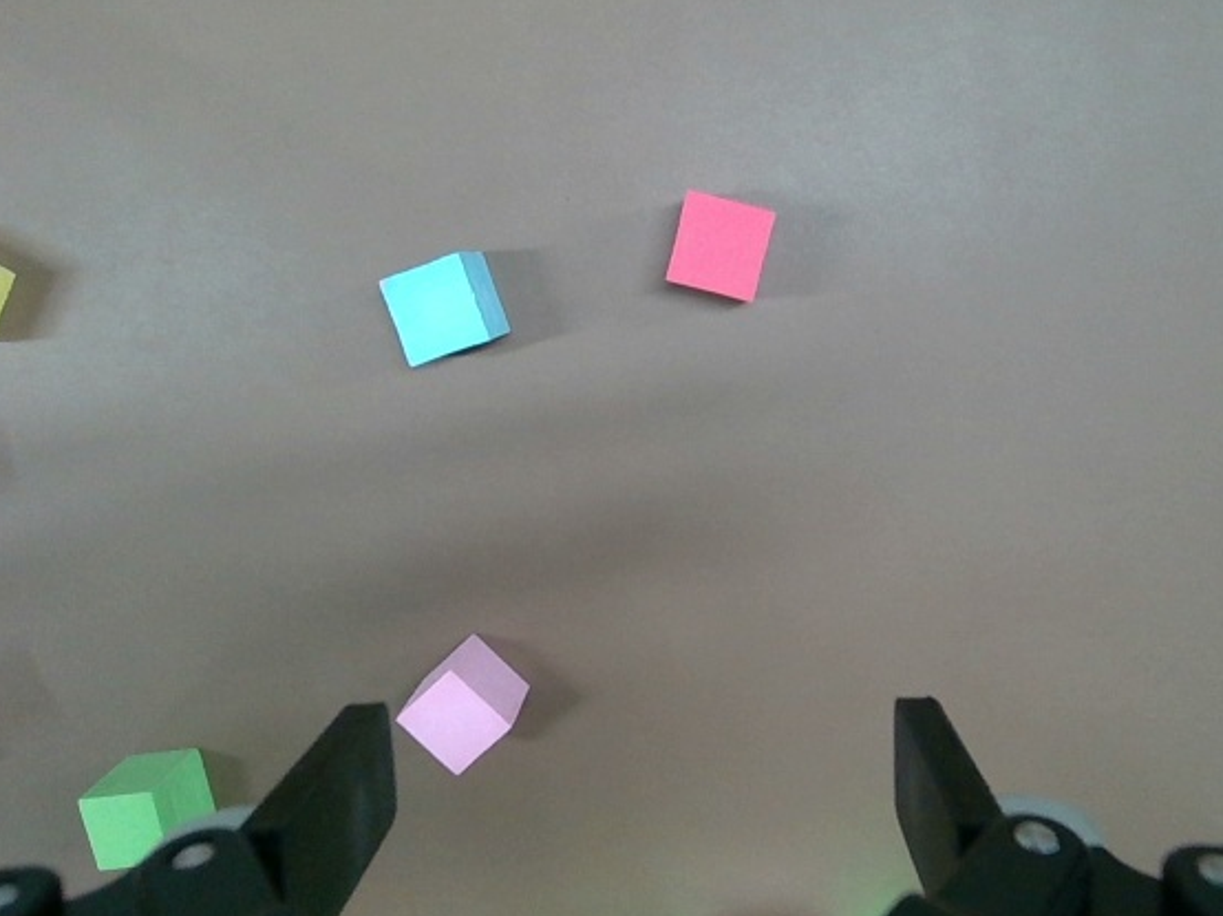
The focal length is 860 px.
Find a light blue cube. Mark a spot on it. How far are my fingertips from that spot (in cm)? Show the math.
Where the fingertips would meet: at (646, 711), depth ≈ 16.4 cm
Light blue cube: at (444, 303), depth ≈ 56.3 cm
Forward = object depth − fingertip depth = 56.3 − 16.4 = 39.9 cm
Right of the fingertips ≈ -15.9 cm
Down from the fingertips ≈ -12.4 cm
Distance = √(forward² + right² + down²) = √(39.9² + (-15.9)² + (-12.4)²) = 44.7 cm
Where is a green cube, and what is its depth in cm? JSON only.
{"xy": [151, 793], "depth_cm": 63.1}
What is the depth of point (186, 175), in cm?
61.5
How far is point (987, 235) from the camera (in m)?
0.601
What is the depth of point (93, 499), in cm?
66.0
